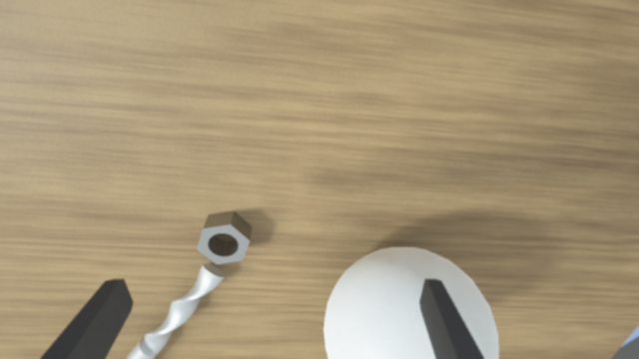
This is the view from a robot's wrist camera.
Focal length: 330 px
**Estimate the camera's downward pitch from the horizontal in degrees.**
~61°

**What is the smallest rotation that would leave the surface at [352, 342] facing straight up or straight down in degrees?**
~64°

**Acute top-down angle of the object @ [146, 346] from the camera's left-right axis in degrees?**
~51°

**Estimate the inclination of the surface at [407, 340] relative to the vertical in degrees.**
~40°

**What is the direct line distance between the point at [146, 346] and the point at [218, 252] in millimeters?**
~74 mm

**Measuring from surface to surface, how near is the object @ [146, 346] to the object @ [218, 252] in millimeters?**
~8 mm

